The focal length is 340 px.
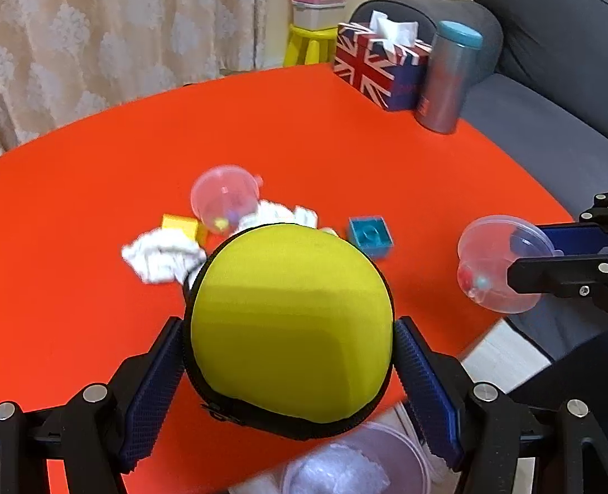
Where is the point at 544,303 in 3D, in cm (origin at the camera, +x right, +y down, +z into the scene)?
(57.3, 13.7, 66.6)

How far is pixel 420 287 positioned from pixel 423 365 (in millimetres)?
203

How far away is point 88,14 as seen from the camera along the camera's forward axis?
0.716 meters

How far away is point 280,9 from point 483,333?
156.0 centimetres

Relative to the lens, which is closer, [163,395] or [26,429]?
[26,429]

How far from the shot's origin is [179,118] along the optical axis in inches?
16.95

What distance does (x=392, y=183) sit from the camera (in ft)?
1.200

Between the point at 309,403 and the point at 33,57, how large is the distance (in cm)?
118.4

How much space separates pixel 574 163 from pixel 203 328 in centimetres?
76.6

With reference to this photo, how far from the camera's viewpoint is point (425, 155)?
0.410 m

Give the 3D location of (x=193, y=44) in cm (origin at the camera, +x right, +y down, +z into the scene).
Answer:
(-41.2, -76.2, 108.5)

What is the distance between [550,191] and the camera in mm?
462

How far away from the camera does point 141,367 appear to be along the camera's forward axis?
0.272ft

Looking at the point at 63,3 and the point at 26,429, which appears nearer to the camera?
the point at 26,429

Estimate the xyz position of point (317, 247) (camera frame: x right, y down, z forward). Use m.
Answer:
(0.005, 0.000, 0.123)

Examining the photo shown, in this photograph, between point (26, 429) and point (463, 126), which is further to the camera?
point (463, 126)

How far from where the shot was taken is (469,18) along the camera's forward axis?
2.056 feet

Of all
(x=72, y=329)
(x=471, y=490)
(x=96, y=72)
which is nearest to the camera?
(x=471, y=490)

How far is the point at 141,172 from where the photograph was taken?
1.159 feet

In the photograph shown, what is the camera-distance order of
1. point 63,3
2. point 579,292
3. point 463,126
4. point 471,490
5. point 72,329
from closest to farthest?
point 471,490
point 579,292
point 72,329
point 463,126
point 63,3

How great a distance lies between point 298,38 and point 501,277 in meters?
1.626

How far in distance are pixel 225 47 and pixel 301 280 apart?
1.421m

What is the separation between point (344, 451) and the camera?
0.529m
